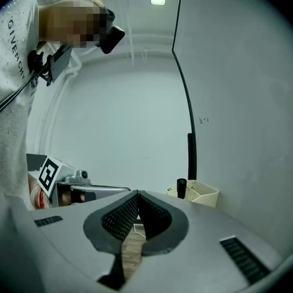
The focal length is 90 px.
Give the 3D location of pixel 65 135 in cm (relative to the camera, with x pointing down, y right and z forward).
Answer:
(-21.8, -163.1, 131.5)

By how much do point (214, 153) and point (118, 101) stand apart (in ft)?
5.38

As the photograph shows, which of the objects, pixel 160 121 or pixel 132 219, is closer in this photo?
pixel 132 219

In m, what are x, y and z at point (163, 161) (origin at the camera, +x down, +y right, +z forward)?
(0.230, 0.277, 1.351)

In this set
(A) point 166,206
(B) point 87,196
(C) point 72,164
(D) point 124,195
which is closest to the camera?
(A) point 166,206

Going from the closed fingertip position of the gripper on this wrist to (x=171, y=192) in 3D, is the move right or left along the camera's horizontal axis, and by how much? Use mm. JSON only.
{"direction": "right", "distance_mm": 99}

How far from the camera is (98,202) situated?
0.205 ft

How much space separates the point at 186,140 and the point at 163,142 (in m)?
0.39

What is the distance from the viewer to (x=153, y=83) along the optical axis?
1.49 metres

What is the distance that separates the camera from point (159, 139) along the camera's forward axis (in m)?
1.38

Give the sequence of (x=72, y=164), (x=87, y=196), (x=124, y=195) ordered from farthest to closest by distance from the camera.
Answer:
(x=72, y=164) → (x=87, y=196) → (x=124, y=195)

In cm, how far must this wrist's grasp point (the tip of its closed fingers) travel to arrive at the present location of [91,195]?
8.1

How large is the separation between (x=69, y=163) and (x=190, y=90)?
200.4 cm

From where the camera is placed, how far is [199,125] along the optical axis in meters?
0.27

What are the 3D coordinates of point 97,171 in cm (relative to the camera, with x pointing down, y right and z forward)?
(42.8, -83.4, 129.6)

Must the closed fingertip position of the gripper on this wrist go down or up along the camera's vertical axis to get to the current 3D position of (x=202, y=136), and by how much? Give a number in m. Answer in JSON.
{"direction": "up", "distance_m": 0.083}

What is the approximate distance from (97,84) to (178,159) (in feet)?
7.18

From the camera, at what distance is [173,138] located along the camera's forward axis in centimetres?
138.8

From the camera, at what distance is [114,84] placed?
145.9 centimetres

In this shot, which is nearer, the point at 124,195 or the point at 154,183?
the point at 124,195

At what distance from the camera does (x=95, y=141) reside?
1.33 metres

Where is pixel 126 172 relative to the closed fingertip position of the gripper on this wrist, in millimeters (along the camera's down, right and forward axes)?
(364, -300, 1209)

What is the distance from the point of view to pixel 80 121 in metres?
1.35

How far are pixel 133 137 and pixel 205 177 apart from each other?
1219mm

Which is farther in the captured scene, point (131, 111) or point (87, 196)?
point (131, 111)

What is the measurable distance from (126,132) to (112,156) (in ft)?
1.50

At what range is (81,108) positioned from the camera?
1.38 m
